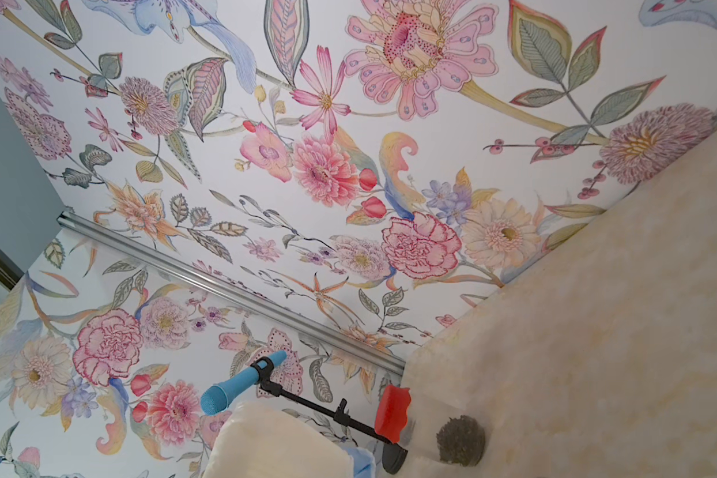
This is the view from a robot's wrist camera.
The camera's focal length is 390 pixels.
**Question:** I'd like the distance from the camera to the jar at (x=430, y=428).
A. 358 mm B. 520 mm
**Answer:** B.

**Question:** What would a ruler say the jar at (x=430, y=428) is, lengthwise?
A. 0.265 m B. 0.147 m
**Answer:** B.

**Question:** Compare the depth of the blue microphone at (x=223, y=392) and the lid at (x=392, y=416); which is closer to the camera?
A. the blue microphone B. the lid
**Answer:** B.

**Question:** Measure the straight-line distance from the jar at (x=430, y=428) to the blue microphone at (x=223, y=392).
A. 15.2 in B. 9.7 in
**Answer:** A.

